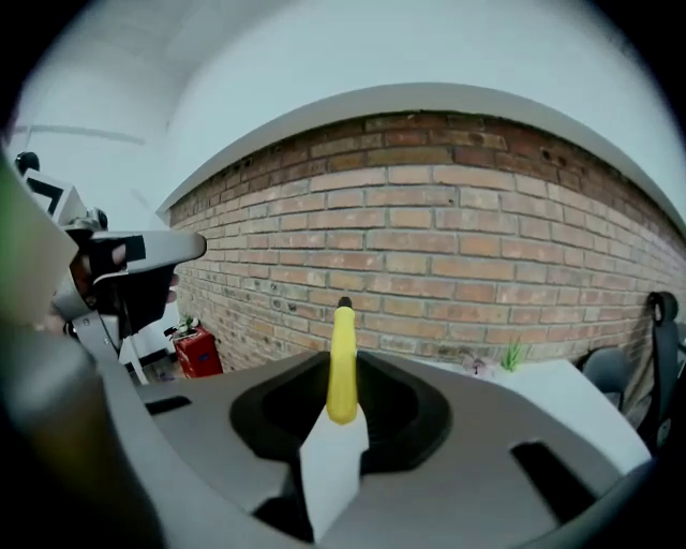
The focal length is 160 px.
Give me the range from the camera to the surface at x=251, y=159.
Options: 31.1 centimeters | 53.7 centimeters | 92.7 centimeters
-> 53.7 centimeters
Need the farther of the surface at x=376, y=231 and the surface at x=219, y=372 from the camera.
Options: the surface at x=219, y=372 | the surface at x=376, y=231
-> the surface at x=219, y=372
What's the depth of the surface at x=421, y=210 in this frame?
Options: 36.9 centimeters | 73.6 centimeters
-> 36.9 centimeters
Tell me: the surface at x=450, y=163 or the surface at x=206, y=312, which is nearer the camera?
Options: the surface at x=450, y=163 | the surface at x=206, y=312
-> the surface at x=450, y=163
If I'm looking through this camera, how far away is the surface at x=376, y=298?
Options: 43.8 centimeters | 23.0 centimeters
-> 43.8 centimeters
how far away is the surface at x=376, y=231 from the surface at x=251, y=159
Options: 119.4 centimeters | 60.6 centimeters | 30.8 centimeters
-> 60.6 centimeters
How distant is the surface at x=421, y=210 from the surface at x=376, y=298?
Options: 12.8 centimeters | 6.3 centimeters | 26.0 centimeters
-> 26.0 centimeters
